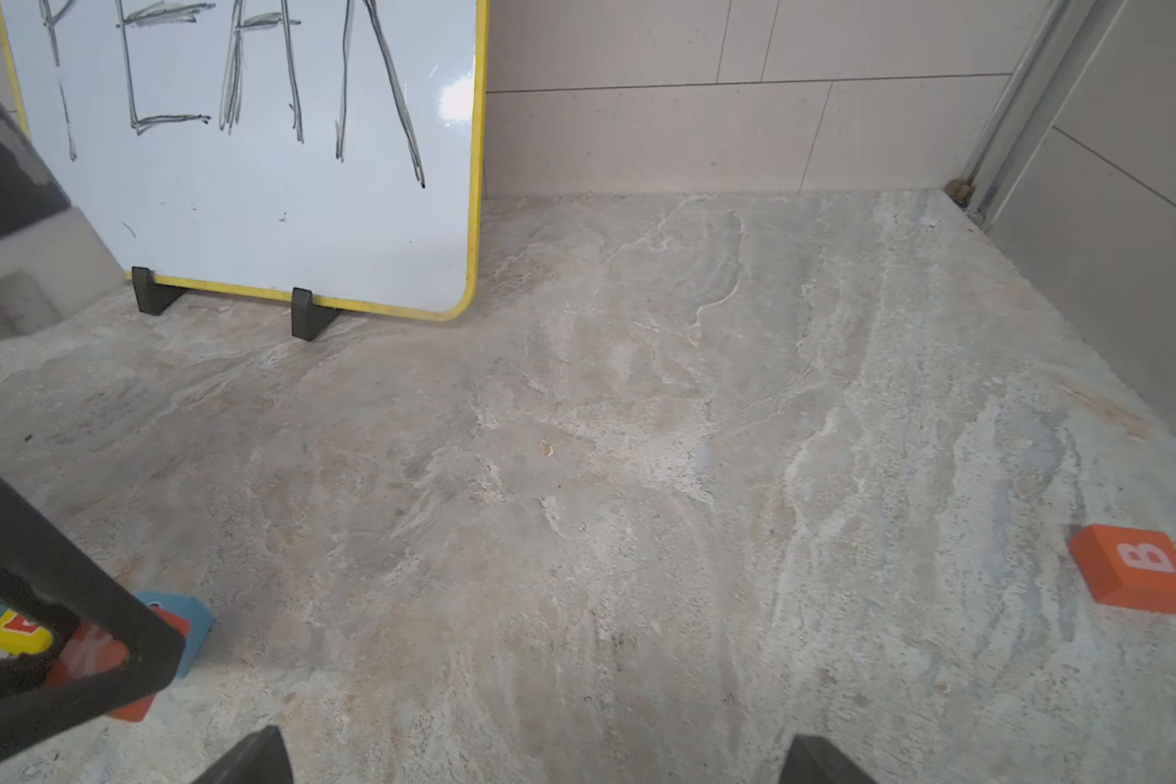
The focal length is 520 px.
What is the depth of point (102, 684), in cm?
14.1
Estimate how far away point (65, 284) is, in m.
0.140
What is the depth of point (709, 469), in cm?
28.6
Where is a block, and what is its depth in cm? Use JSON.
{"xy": [1133, 566], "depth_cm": 22.3}
